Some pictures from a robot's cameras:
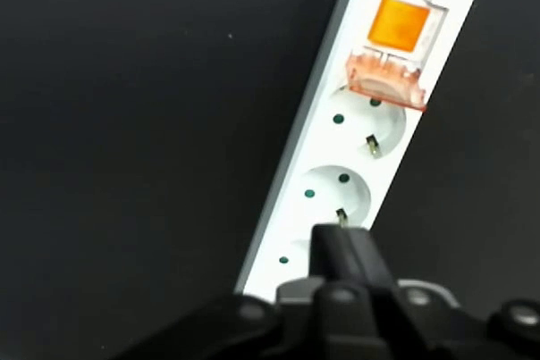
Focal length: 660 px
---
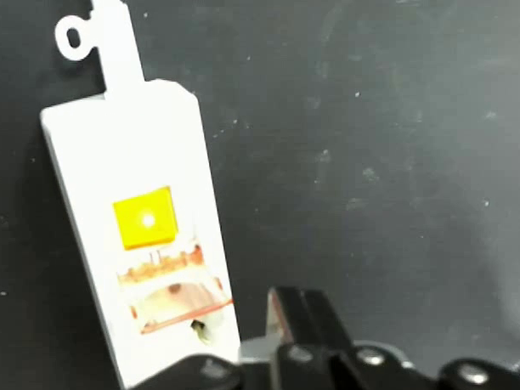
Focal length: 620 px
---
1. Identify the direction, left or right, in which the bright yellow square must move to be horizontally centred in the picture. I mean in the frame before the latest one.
Left
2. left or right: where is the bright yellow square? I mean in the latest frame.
Left
